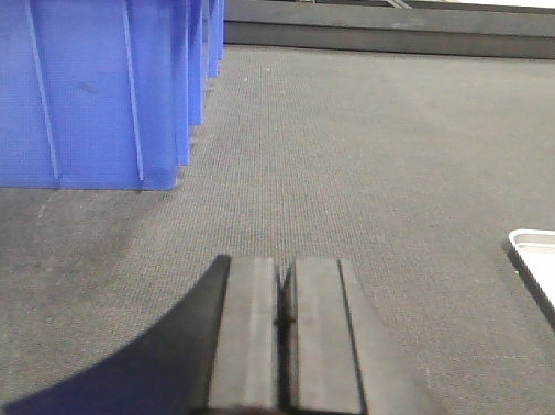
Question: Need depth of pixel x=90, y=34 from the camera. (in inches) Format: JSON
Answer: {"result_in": 15.0}

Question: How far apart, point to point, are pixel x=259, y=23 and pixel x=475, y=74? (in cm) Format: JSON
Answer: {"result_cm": 38.6}

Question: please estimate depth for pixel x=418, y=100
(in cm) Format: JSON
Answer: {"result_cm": 75.4}

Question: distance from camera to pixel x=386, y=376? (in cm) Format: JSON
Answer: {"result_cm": 8.9}

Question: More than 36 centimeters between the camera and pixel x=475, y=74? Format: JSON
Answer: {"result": true}

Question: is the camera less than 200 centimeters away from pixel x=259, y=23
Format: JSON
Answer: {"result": true}

